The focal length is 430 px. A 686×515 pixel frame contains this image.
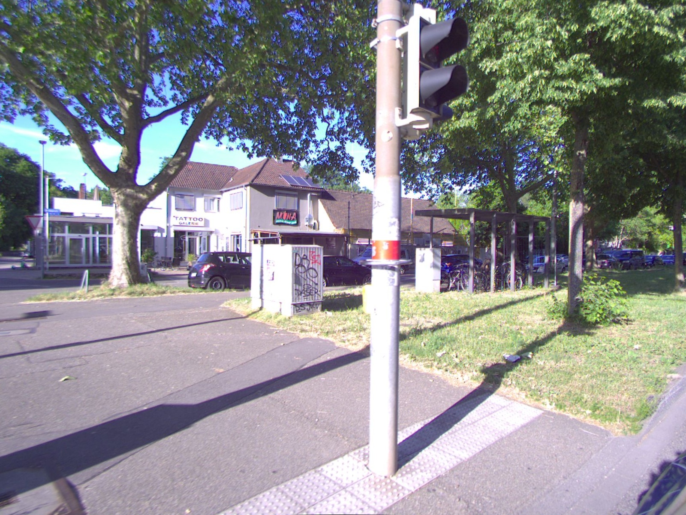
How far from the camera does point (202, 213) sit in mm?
38631

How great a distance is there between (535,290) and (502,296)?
3260mm

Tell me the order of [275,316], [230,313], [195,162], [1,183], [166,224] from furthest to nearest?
[1,183] > [195,162] > [166,224] > [230,313] > [275,316]

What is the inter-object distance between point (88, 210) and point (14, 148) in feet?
159

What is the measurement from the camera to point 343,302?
10223 millimetres

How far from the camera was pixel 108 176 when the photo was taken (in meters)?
12.8

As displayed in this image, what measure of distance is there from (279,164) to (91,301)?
2923cm

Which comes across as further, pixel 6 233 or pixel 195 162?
pixel 6 233

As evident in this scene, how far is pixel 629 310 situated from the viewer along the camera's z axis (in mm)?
9384

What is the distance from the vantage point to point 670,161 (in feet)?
49.2

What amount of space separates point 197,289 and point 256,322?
653cm

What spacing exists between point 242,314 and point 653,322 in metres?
8.06

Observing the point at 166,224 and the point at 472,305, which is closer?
the point at 472,305

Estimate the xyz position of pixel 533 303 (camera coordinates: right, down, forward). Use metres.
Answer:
(4.96, 1.16, 11.11)

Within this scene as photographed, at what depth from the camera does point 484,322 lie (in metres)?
8.34

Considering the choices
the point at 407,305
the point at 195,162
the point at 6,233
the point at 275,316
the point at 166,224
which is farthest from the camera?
the point at 6,233

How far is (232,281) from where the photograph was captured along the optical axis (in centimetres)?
1479

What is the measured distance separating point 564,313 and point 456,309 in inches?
85.2

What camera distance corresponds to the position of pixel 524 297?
12424mm

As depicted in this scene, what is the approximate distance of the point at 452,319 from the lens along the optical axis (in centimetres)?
862

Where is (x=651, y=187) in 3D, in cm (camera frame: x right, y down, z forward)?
(1075, -234, 1476)

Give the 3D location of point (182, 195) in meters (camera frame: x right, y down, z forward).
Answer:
(-14.21, -5.28, 37.50)

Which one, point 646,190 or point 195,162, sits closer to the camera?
point 646,190
